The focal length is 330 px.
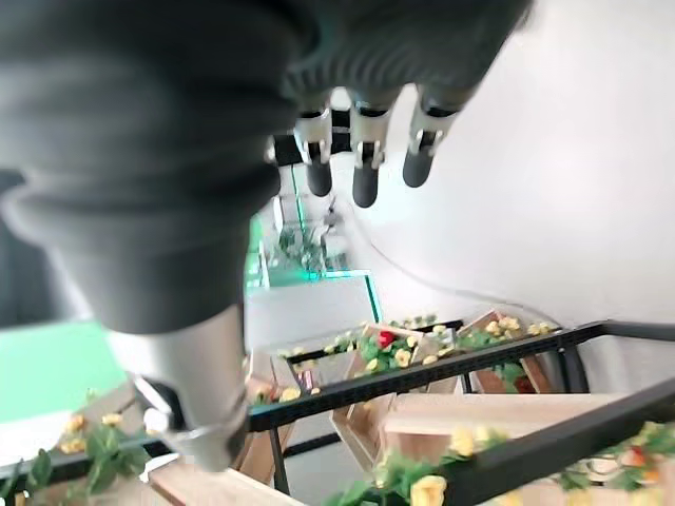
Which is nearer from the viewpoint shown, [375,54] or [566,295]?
[375,54]

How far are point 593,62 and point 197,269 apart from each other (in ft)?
3.750

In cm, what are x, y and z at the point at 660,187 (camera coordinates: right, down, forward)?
(75.0, -18.2, 72.6)

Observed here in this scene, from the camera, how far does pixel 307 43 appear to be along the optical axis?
0.064 m

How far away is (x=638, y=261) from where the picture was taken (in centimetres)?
80.3

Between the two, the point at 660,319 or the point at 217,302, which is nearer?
the point at 217,302

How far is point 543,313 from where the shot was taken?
1.102 meters

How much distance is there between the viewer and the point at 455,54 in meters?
0.076

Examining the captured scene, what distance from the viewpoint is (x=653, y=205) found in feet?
2.455

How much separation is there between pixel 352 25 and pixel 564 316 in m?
1.231

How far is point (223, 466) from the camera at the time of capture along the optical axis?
0.296 ft

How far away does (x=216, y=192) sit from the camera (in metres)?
0.056

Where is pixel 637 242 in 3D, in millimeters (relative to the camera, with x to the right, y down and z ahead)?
(758, -63, 795)

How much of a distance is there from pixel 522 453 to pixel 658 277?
750mm

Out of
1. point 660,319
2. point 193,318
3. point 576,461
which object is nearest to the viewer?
point 193,318

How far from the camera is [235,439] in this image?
86 mm

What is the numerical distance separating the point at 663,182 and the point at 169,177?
3.400 ft

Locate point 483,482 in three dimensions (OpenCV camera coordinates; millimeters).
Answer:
(151, 198, 310)

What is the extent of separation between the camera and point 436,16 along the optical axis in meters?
0.066

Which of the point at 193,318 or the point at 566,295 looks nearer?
the point at 193,318

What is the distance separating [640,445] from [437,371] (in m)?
0.381

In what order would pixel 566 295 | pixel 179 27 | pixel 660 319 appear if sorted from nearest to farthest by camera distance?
pixel 179 27, pixel 660 319, pixel 566 295
